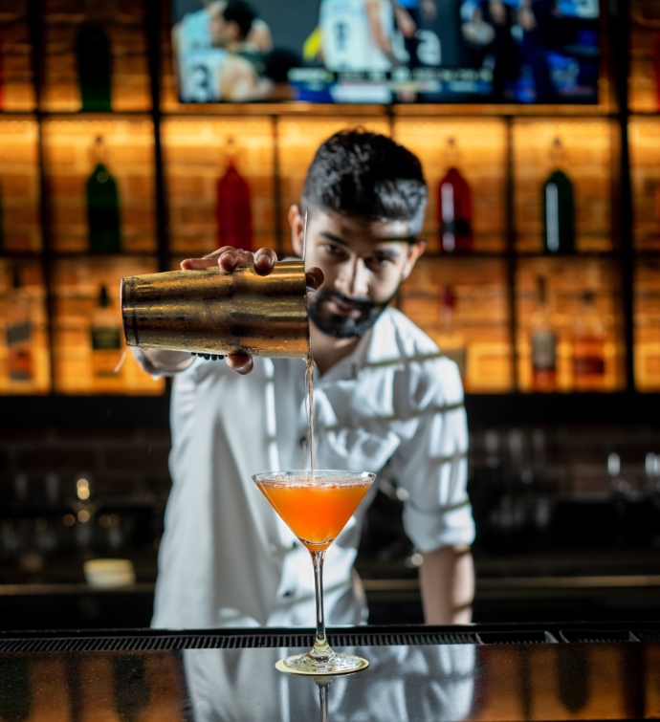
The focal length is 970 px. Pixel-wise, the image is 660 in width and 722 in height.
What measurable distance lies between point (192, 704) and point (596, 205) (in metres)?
2.73

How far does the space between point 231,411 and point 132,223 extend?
152 cm

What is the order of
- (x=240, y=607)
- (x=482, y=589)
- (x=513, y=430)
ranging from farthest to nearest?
(x=513, y=430) > (x=482, y=589) > (x=240, y=607)

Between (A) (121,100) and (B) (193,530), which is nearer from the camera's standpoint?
(B) (193,530)

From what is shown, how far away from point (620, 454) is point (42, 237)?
2.14 m

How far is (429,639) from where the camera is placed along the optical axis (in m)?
1.17

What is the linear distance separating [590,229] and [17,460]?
2.14 meters

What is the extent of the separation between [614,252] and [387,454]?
5.07 ft

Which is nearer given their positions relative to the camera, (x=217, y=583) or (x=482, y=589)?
(x=217, y=583)

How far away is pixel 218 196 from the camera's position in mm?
3182

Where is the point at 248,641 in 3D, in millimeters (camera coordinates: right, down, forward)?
(-99, 339, 1171)

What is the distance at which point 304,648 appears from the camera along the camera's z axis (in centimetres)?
112

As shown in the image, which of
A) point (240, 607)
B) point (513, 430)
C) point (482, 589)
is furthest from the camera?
point (513, 430)

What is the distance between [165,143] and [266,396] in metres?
1.52

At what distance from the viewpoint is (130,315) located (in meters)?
1.14

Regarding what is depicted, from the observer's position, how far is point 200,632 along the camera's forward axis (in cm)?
121

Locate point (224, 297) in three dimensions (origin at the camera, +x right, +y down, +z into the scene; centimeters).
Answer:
(-12, -7, 110)

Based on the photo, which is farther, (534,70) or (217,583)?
(534,70)

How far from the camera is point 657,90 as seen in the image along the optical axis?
3.29 m

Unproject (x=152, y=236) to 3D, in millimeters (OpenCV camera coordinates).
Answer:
(-582, -408, 3176)

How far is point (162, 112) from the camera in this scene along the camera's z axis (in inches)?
122

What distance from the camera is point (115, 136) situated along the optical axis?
319cm

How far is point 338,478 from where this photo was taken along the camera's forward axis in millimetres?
1125
